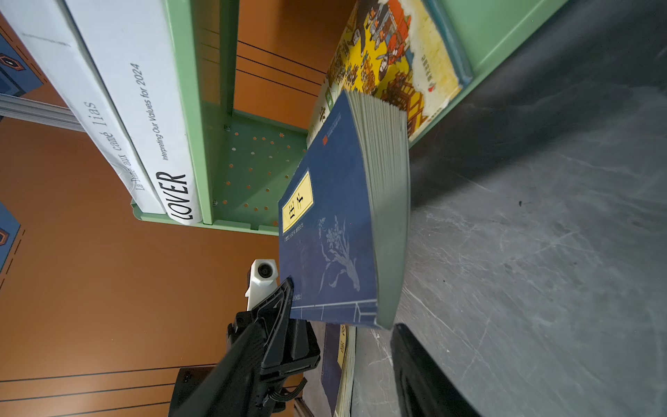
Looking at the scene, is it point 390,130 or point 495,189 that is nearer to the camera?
point 390,130

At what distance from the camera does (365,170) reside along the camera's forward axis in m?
0.132

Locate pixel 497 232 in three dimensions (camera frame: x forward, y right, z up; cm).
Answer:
(22.7, 16.6, -2.6)

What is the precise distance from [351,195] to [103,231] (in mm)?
823

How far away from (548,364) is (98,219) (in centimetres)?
94.7

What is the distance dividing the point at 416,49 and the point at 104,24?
0.576 feet

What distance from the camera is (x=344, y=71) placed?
274 millimetres

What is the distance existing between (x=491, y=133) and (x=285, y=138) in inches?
12.48

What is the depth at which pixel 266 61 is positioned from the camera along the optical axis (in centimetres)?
54.3

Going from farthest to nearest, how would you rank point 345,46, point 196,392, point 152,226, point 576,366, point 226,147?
1. point 152,226
2. point 226,147
3. point 345,46
4. point 576,366
5. point 196,392

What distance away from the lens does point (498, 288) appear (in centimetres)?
21.9

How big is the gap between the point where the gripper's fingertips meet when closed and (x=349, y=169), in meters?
0.089

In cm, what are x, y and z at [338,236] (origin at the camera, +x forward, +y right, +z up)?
(15.5, 0.8, -2.0)

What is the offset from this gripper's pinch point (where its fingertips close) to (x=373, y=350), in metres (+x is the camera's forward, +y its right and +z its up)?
(0.293, 0.077, -0.176)

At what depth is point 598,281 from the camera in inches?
6.34

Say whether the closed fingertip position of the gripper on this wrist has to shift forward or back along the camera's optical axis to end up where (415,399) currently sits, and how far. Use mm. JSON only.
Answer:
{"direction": "back", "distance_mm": 19}

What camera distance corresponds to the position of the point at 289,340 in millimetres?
251

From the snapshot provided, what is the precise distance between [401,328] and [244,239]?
30.05 inches

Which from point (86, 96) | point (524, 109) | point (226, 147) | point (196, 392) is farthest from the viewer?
point (226, 147)

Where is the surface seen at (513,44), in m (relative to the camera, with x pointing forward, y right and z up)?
(0.114, 0.092, 0.073)

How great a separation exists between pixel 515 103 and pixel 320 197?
8.32 inches

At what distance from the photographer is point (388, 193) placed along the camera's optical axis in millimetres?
129

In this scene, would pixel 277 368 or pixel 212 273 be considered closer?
pixel 277 368

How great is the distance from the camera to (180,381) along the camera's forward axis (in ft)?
0.890

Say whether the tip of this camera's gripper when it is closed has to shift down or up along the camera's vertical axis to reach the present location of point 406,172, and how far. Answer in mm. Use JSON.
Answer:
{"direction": "up", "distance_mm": 68}

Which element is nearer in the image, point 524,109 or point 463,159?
point 524,109

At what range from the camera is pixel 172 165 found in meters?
0.204
